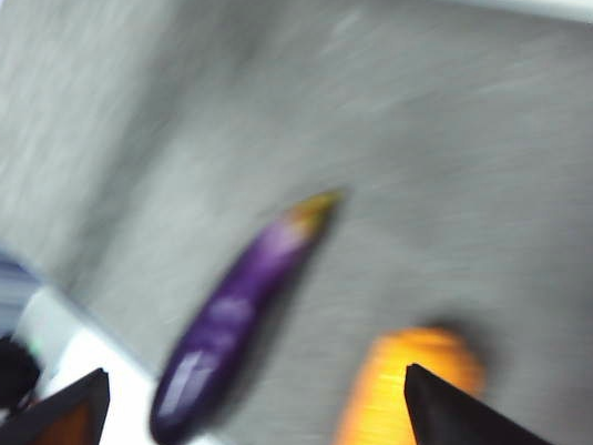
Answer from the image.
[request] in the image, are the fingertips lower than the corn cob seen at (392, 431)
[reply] No
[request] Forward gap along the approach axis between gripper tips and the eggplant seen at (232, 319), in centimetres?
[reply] 16.9 centimetres
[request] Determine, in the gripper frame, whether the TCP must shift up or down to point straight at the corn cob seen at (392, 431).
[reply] Down
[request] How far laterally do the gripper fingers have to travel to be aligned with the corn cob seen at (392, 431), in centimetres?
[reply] Right by 6.3 centimetres
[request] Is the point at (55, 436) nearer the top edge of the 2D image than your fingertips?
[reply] No
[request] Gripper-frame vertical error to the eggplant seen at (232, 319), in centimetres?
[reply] Down by 7.2 centimetres
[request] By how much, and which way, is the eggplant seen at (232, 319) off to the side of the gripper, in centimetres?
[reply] Left by 1.6 centimetres
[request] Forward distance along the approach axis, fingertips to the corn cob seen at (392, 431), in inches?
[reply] 3.4 inches
